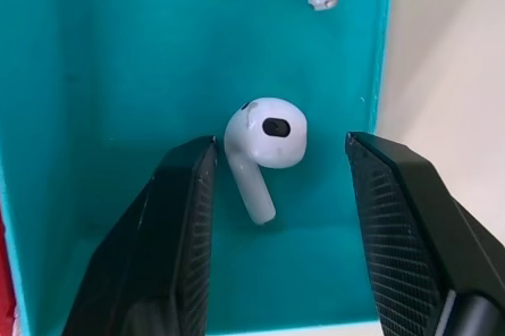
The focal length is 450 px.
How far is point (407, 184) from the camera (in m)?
0.071
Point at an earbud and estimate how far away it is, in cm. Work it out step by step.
Pixel: (266, 134)
Opposite edges: (240, 191), (284, 101)
Apparent size = √((284 - 240)² + (191 - 101)²) = 100 px
True size ≈ 2.4 cm
Distance from the camera = focal length · true size / apparent size = 450 · 2.4 / 100 = 10.8 cm
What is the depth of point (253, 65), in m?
0.108
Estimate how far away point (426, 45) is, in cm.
12.0
